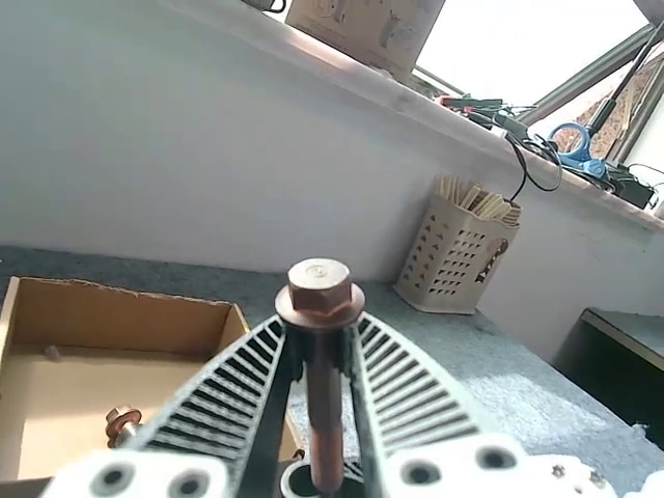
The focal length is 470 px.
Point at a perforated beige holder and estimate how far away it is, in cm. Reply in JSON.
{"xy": [458, 249], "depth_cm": 60.0}
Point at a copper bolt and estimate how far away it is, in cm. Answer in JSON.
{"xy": [319, 301], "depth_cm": 11.1}
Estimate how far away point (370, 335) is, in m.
0.112
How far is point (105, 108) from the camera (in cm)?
40.2
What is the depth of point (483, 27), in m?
0.859
